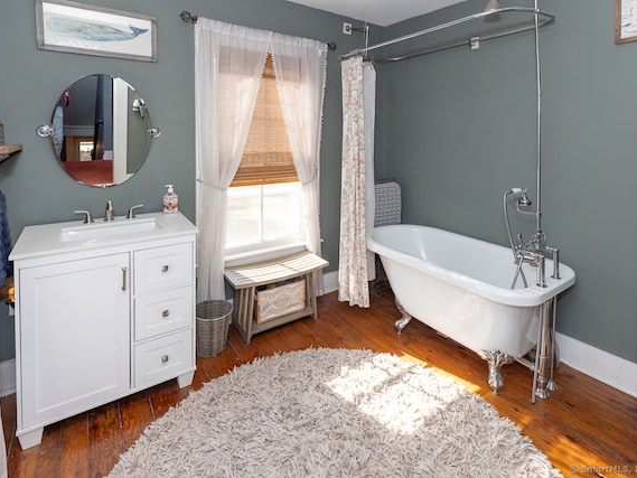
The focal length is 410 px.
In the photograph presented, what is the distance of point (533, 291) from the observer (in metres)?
2.12

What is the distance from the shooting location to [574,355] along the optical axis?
2.63m

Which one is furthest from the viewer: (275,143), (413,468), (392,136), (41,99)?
(392,136)

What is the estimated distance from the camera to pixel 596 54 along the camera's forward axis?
2.38 meters

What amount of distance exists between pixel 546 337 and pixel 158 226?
92.9 inches

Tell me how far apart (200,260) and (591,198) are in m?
2.61

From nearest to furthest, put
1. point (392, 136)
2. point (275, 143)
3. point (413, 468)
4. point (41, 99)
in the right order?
point (413, 468)
point (41, 99)
point (275, 143)
point (392, 136)

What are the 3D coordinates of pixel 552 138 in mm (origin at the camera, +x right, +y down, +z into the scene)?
(1523, -655, 2642)

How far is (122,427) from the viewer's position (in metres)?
2.12

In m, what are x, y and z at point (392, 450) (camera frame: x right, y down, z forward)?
(0.35, 0.99, 1.92)

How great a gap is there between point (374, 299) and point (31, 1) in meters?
3.12

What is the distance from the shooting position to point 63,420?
216cm

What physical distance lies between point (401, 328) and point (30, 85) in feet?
9.18

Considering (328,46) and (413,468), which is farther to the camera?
(328,46)

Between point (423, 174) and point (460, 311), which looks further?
point (423, 174)

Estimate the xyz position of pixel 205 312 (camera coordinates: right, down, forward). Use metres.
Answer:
(-0.82, 0.54, 3.03)

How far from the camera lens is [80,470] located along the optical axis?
6.05 ft

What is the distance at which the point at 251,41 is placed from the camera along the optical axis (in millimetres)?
2971

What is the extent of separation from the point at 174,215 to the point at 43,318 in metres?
1.02

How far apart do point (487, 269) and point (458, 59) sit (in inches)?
64.6

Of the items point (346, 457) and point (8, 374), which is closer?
point (346, 457)

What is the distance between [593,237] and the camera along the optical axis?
2.50 m

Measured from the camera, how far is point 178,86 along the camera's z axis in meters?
2.78
